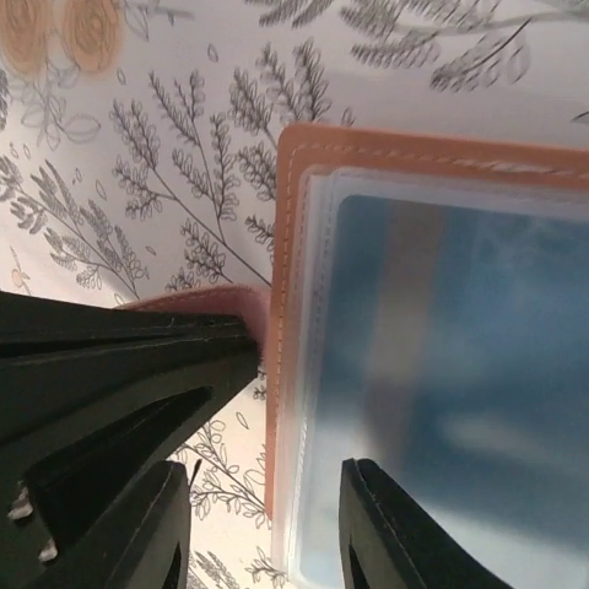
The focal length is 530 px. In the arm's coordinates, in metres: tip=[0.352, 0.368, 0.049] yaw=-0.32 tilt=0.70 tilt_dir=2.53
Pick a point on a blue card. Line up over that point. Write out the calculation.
Blue card: at (524, 369)
Where the gripper would land: (365, 418)
Error right in the image ≈ 0.032 m
Error up in the image ≈ 0.019 m
Image right, in the arm's axes = (cos(yaw), sin(yaw)) = (cos(-0.32), sin(-0.32)) = (0.949, -0.315)
Image up, in the arm's axes = (-sin(yaw), cos(yaw)) = (0.315, 0.949)
Move = error right · image right + error up · image up = 0.032 · (0.949, -0.315) + 0.019 · (0.315, 0.949) = (0.036, 0.008) m
Goal = tip + move = (0.352, 0.368) + (0.036, 0.008) = (0.388, 0.376) m
Length of the move = √(0.036² + 0.008²) = 0.037 m
Lined up to begin with (within 0.02 m)? 0.037 ≥ 0.02, so no
